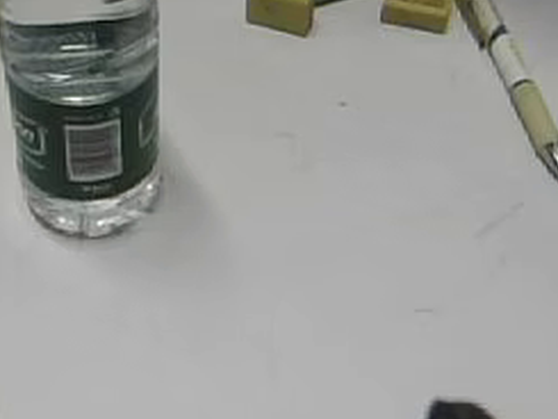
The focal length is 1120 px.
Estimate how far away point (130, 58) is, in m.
0.40
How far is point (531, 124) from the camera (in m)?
0.49
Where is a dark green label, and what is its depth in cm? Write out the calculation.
Position in the image: (83, 153)
Endpoints: (19, 140), (158, 134)
Size in the image = √((158 − 19)² + (140 − 134)²) = 139 px
Real size ≈ 5.3 cm
Depth = focal length × real size ÷ size in the image = 1120 × 5.3 ÷ 139 = 42.7 cm
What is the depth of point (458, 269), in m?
0.45
